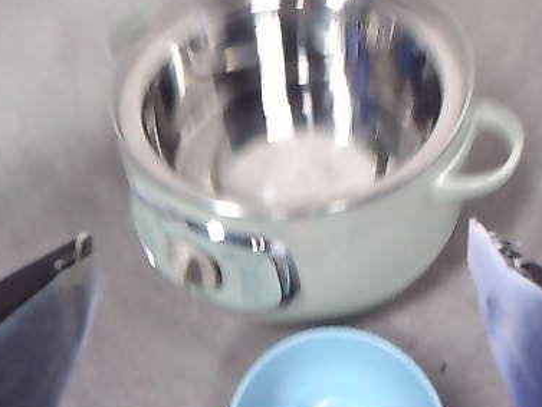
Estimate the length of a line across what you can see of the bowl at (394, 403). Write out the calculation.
Actual size ≈ 11.7 cm
Opposite edges: (232, 400), (440, 400)
Size in pixels = 440 − 232 = 208 px
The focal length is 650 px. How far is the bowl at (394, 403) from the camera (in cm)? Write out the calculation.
Depth = focal length × actual size ÷ size in pixels = 650 × 11.7 ÷ 208 = 36.6 cm
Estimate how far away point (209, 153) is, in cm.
49.2
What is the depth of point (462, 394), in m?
0.41
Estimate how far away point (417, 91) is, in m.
0.44
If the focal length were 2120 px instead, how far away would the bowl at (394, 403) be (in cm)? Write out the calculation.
Depth = focal length × actual size ÷ size in pixels = 2120 × 11.7 ÷ 208 = 119.2 cm
